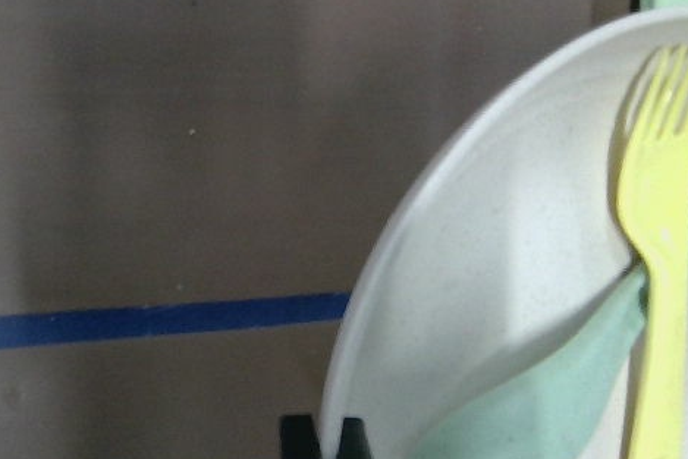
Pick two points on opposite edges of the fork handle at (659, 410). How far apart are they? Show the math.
True span ≈ 1.4 cm
Edge pixels: (634, 409), (682, 412)
Apparent span = √((682 − 634)² + (412 − 409)²) = 48 px
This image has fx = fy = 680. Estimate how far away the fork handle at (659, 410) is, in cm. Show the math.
Distance = focal length × true span ÷ apparent span = 680 × 1.4 ÷ 48 = 19.8 cm
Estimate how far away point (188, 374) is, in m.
0.23
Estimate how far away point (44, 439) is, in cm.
21.9
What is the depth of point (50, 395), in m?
0.22
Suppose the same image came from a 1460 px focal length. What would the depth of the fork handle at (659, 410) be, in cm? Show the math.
Distance = focal length × true span ÷ apparent span = 1460 × 1.4 ÷ 48 = 42.6 cm
